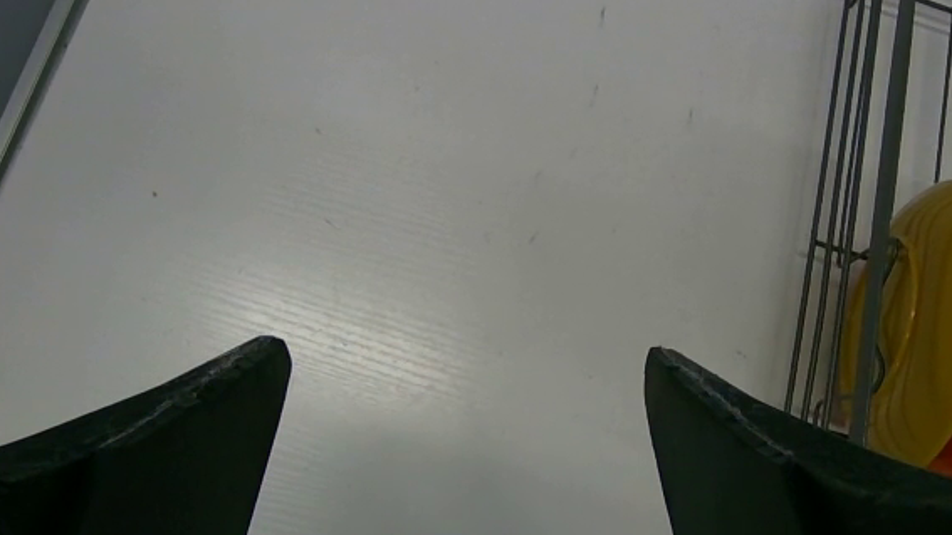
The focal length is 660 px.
If the image were rotated 180 degrees, which side would the yellow plate at (942, 287) be on, left or right?
(A) left
(B) right
A
Splitting the image down the middle and listing items per half, on which half's list, left or right, does the yellow plate at (942, 287) appear?
(A) right
(B) left
A
